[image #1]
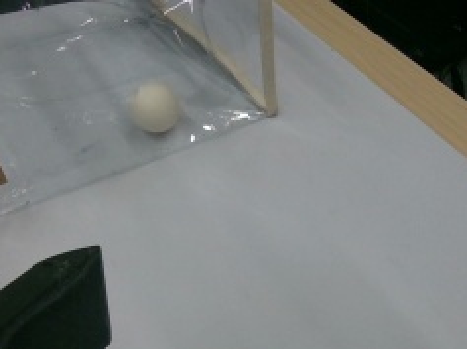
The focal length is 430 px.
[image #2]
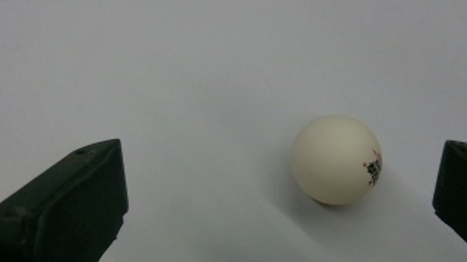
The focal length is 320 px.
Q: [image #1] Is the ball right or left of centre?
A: left
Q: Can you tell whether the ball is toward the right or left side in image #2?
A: right
